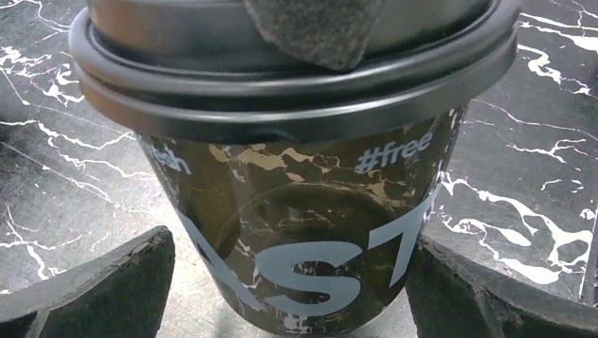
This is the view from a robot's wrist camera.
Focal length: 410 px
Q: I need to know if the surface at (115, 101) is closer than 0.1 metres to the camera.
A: yes
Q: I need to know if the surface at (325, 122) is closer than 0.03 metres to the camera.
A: no
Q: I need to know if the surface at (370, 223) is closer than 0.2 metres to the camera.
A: yes
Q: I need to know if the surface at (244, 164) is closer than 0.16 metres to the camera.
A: yes
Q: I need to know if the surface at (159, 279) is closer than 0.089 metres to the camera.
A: no
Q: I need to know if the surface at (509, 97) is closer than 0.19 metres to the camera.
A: no
